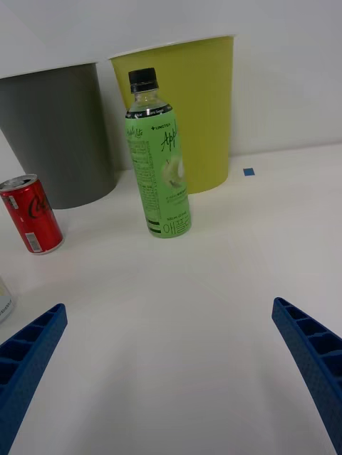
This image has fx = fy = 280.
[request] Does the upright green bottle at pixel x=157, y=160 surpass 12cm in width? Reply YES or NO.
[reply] NO
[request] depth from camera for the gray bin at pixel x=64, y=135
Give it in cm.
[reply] Roughly 46.0cm from the viewpoint.
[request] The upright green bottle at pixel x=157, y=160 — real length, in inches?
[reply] It's about 8.0in long.
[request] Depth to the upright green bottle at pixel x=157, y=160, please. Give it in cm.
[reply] Estimated at 32.6cm.
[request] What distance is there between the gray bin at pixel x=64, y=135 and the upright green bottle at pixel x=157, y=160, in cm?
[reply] Just about 22.1cm.
